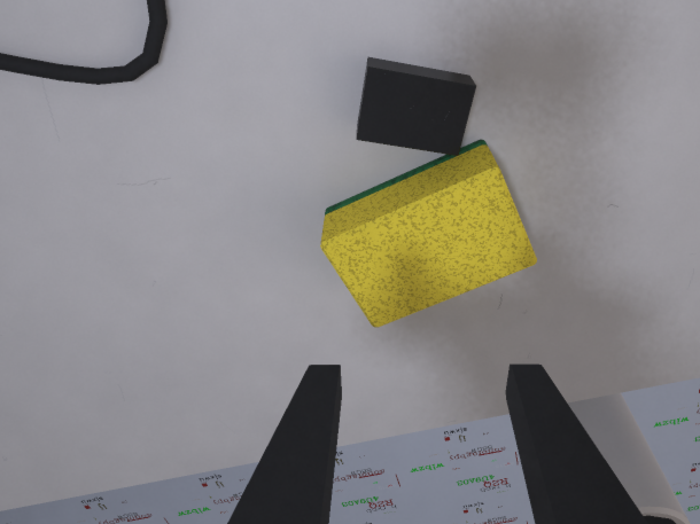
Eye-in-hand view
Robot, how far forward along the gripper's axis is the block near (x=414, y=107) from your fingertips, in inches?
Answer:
5.4 inches
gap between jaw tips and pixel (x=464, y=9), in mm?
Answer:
168 millimeters
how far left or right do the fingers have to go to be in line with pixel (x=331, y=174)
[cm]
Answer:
Left 3.8 centimeters
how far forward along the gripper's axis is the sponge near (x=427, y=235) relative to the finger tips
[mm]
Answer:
121 millimeters
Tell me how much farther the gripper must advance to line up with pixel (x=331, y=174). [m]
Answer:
0.155 meters
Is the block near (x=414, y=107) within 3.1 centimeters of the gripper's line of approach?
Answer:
Yes
